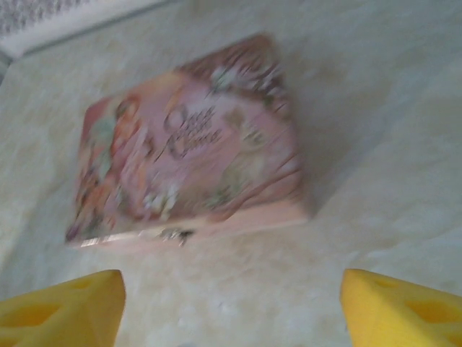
- Looking at this photo, what's the depth of the pink tin at x=188, y=155 in mm? Answer in a sentence.
- The depth of the pink tin at x=188, y=155 is 261 mm.
- What lateral offset separates the pink tin at x=188, y=155 from the gripper's fingertips in mm? Answer in a sentence.
- The arm's lateral step to align the jaws with the pink tin at x=188, y=155 is 39 mm left.
